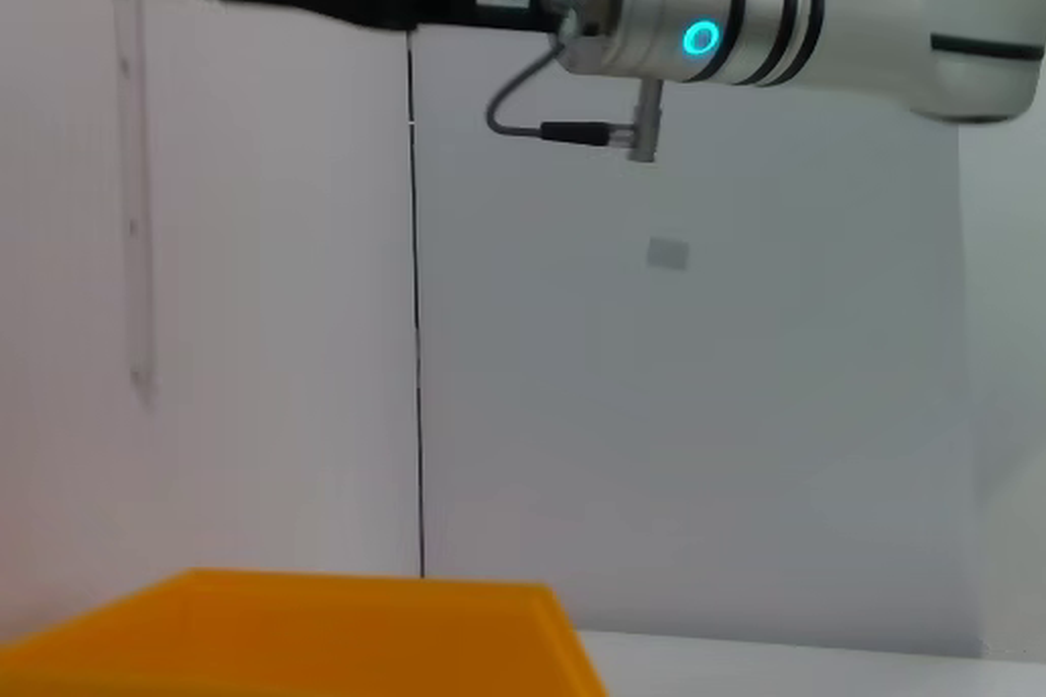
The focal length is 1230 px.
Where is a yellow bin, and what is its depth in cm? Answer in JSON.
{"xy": [214, 635], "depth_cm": 56.7}
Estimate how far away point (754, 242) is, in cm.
85.4
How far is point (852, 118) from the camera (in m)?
0.838
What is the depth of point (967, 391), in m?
0.817
